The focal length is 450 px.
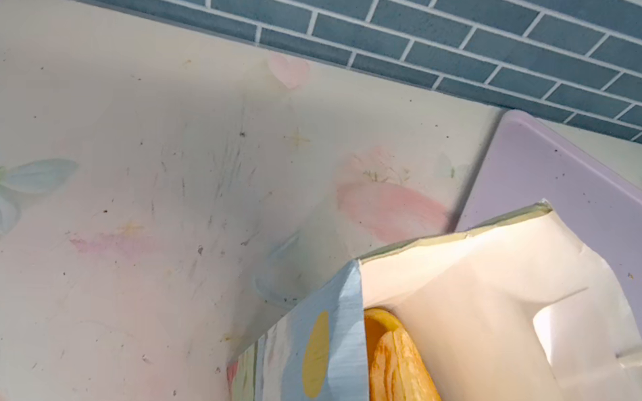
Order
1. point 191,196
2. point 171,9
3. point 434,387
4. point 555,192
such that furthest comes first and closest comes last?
point 555,192 → point 171,9 → point 191,196 → point 434,387

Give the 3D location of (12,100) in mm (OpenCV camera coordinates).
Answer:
(-305, -91, 466)

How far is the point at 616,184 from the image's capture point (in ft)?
2.040

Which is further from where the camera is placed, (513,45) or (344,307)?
(513,45)

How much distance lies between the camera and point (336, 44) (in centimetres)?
57.3

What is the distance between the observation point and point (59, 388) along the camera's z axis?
1.182 ft

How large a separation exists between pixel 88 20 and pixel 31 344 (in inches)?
13.38

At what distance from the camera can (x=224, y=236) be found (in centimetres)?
44.9

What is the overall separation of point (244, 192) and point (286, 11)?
0.210 metres

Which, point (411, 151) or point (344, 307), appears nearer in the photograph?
point (344, 307)

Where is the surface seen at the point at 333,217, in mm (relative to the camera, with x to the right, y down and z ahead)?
(14, 19, 491)

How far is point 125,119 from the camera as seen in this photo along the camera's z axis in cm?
48.4

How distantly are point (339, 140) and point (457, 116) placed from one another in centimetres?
16.8

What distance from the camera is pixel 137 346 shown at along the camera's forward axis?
0.386 meters

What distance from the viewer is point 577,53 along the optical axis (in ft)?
1.867

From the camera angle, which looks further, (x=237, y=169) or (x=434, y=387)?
(x=237, y=169)

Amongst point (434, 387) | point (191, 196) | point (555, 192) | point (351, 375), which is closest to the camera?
point (351, 375)

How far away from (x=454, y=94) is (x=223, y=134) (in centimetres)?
32.7

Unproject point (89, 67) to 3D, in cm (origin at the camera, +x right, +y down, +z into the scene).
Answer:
(-24.8, -13.2, 50.4)

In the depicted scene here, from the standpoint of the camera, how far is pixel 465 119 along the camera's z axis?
1.937 ft

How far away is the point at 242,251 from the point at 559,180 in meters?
0.422

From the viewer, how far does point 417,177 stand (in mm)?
544

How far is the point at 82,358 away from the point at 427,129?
0.434m
